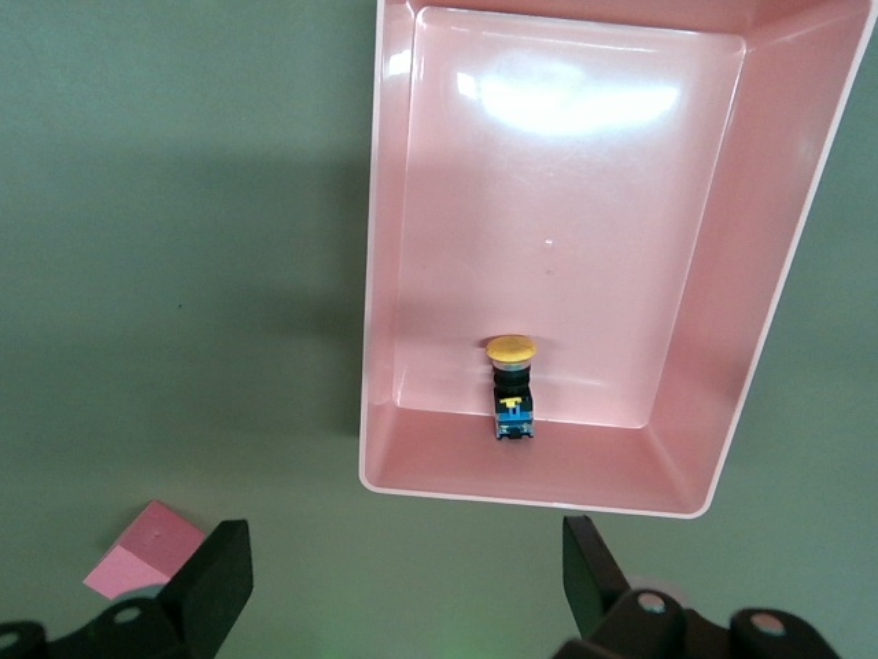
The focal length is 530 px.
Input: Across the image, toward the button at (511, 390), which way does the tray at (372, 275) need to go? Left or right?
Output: Right.
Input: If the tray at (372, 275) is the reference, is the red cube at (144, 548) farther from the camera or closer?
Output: Farther.
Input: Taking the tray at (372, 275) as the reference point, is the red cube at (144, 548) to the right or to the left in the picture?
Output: Left.
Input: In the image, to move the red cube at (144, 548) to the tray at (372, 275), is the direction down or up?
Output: Up.
